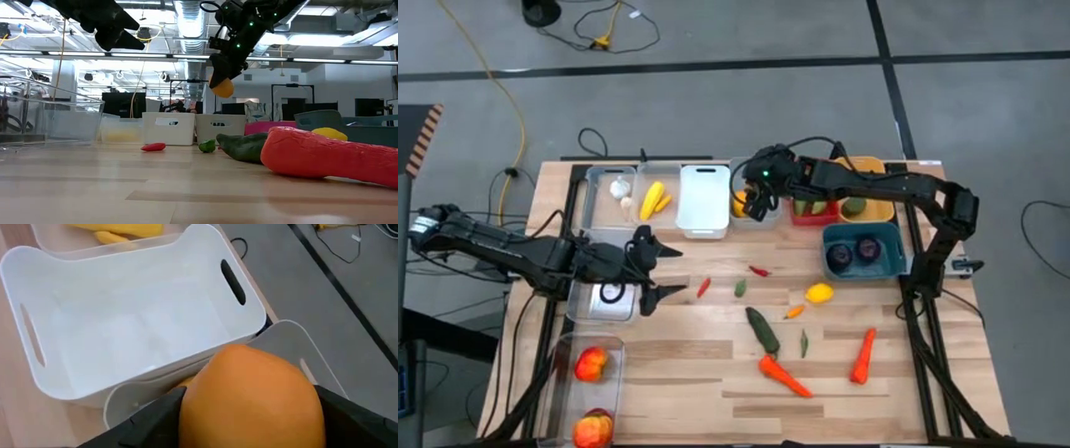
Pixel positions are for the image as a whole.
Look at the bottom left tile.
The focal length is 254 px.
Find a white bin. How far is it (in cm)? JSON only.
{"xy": [121, 322], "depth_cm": 28.4}
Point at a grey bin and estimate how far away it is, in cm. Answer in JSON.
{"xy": [287, 343], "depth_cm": 26.7}
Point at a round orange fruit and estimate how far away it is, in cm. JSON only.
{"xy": [247, 411], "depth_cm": 7.4}
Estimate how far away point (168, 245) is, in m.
0.277
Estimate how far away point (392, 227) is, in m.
2.195
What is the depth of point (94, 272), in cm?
25.9
